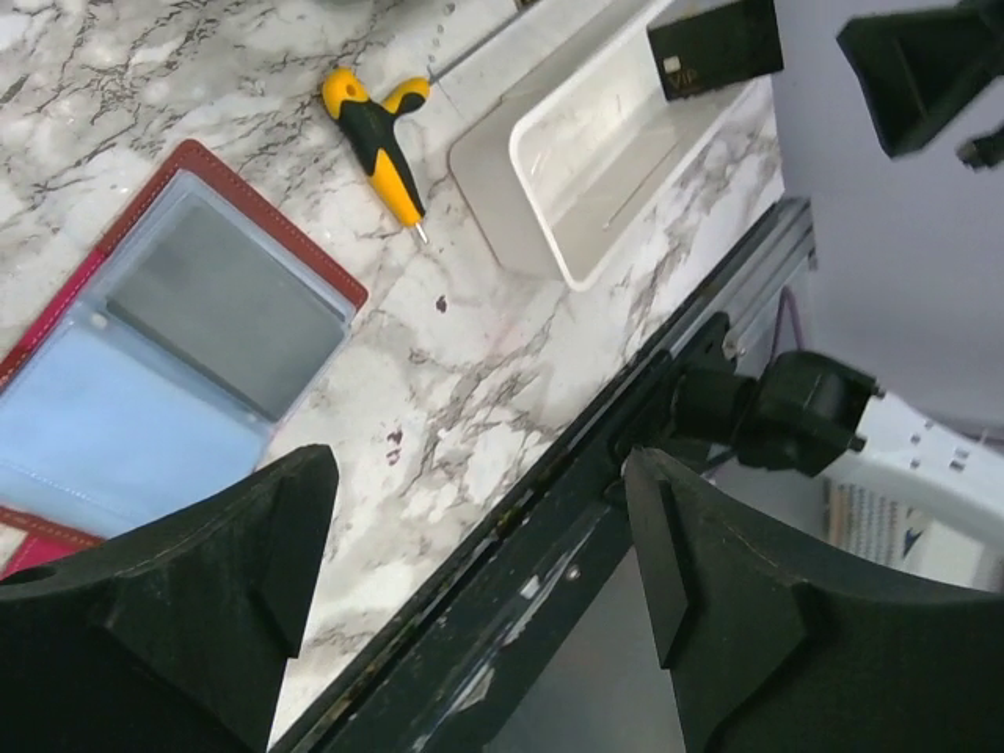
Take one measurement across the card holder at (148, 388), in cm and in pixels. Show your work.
True size ~ 14.8 cm
Edges: (45, 517), (284, 222)
Apparent size = sqrt((284 - 45)**2 + (517 - 222)**2) = 380 px
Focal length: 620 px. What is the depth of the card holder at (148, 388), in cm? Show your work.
Depth = focal length * true size / apparent size = 620 * 14.8 / 380 = 24.1 cm
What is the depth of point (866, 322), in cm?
72.0
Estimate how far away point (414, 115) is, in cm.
31.9
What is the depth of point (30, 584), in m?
0.067
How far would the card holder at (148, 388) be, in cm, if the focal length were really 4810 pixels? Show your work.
Depth = focal length * true size / apparent size = 4810 * 14.8 / 380 = 187.3 cm
